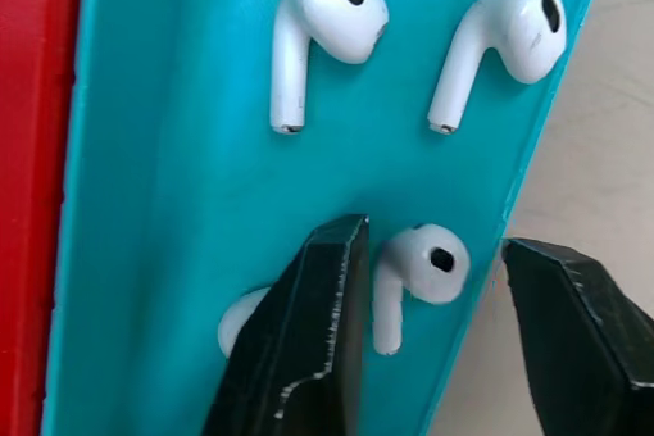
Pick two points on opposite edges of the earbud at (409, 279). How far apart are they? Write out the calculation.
True size ≈ 2.4 cm
Edge pixels: (372, 314), (457, 237)
Size in the image = √((457 - 372)² + (314 - 237)²) = 115 px
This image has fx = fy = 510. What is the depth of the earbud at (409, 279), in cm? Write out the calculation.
Distance from the camera = focal length · true size / size in the image = 510 · 2.4 / 115 = 10.6 cm
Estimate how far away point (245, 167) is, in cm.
9.9
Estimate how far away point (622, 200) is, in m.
0.11
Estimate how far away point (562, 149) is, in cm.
10.5
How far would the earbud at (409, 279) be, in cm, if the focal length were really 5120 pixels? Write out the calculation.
Distance from the camera = focal length · true size / size in the image = 5120 · 2.4 / 115 = 106.9 cm
